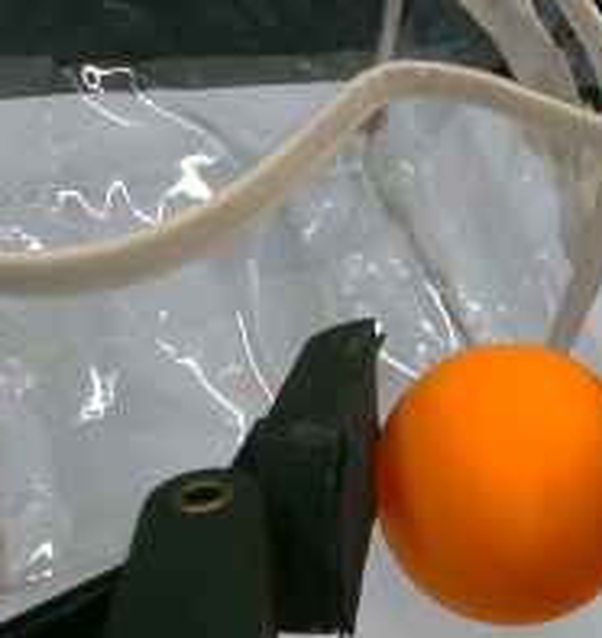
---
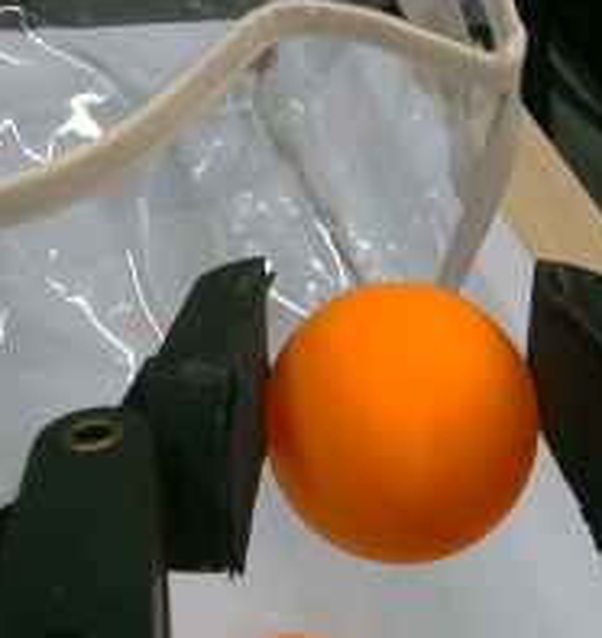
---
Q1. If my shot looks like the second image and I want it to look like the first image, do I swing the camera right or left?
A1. left

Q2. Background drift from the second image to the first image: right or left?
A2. right

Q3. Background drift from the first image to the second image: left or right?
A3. left

